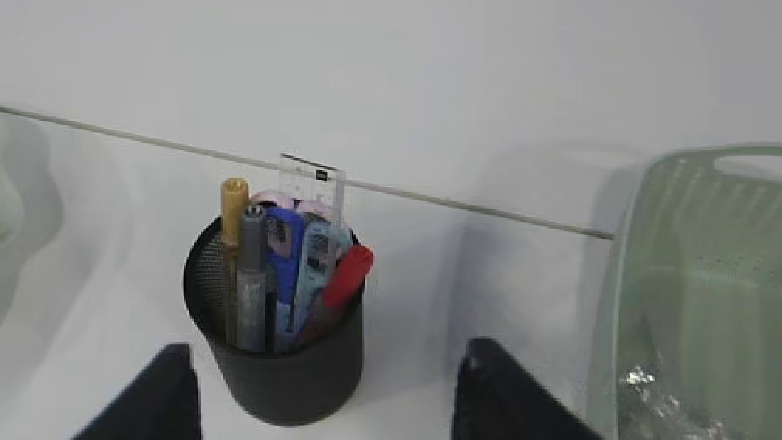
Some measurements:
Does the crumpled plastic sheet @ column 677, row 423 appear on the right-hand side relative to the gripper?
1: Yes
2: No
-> 1
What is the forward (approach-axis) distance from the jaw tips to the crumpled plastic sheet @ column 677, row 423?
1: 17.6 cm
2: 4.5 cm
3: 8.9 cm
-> 1
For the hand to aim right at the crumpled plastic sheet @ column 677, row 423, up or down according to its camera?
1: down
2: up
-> 1
